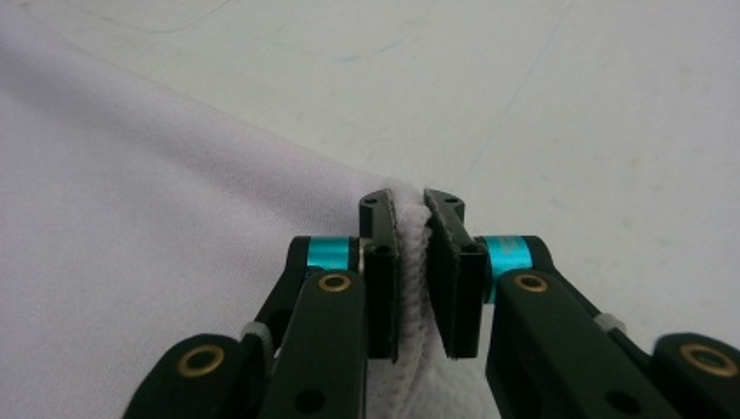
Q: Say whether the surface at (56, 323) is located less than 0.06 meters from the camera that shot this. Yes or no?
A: no
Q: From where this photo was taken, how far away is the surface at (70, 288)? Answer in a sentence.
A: Along the camera's viewing axis, the surface at (70, 288) is 14.0 centimeters out.
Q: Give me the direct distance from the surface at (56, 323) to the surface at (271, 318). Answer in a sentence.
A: The segment joining the surface at (56, 323) and the surface at (271, 318) has a length of 11.3 centimeters.
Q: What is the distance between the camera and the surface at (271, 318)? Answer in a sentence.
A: The camera sees the surface at (271, 318) at a depth of 7.0 centimeters.
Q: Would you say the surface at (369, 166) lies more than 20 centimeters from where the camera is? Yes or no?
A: no
